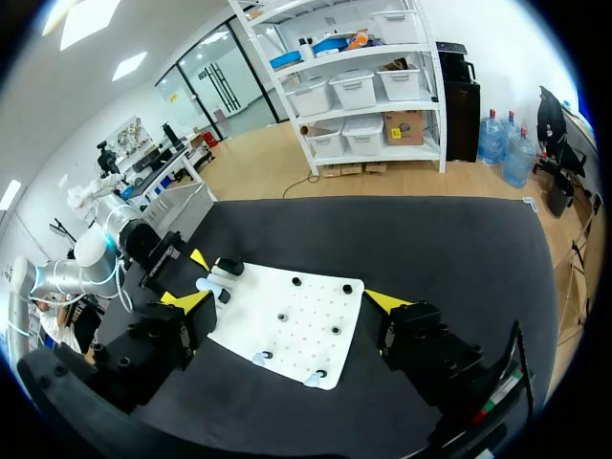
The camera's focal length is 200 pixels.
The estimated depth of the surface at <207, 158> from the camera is 3490mm.
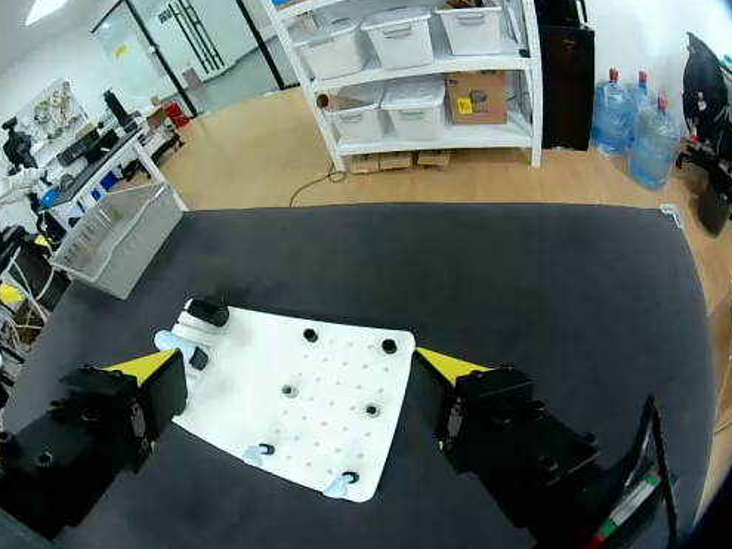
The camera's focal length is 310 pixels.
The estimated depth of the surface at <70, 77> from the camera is 2185mm.
